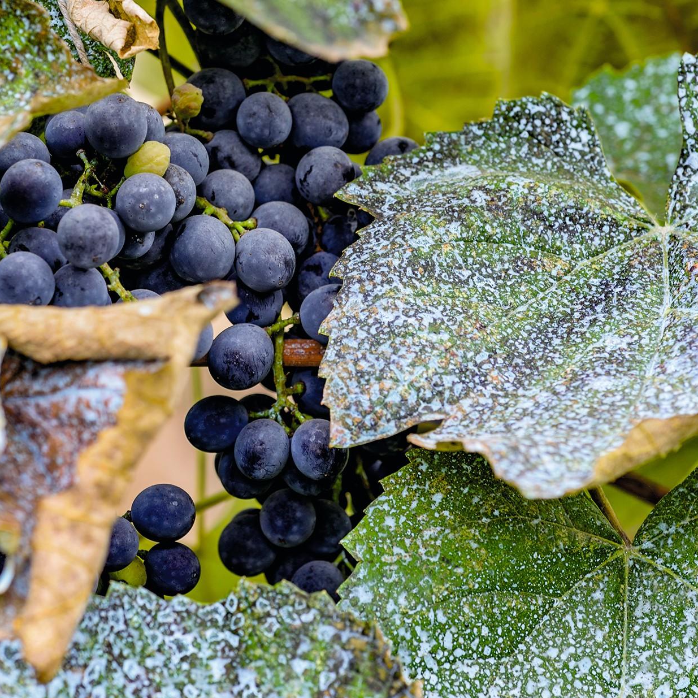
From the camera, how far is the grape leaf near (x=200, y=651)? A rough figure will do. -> 25 centimeters
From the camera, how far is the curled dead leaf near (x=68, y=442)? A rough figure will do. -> 22 centimeters
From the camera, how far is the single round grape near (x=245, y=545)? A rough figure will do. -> 31 centimeters
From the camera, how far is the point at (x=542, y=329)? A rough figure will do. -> 28 centimeters
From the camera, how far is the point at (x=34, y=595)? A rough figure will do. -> 20 centimeters
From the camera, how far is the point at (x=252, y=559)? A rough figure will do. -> 31 centimeters
